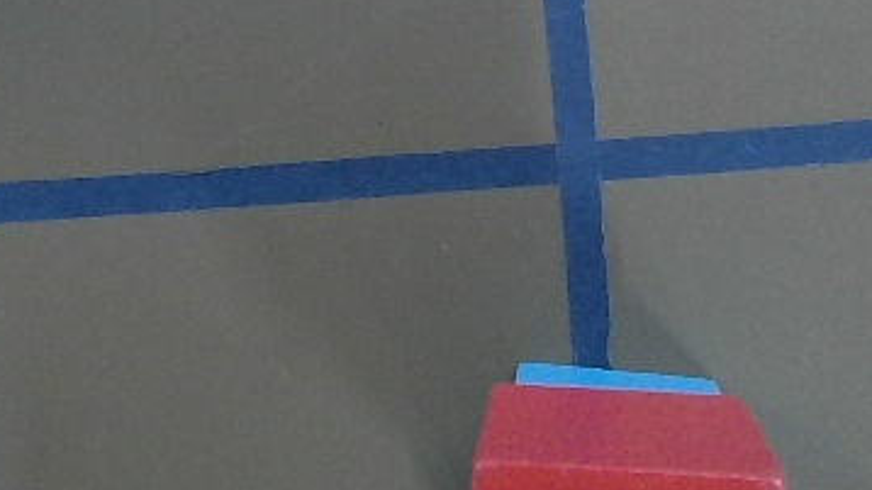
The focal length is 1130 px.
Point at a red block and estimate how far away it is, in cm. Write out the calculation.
Pixel: (563, 449)
Edge pixels: (478, 452), (770, 452)
Size in pixels = 770 - 478 = 292 px
Actual size ≈ 5.2 cm
Distance from the camera = focal length * actual size / size in pixels = 1130 * 5.2 / 292 = 20.1 cm
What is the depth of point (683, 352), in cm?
27.5
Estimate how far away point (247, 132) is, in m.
0.278
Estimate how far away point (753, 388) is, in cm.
27.5
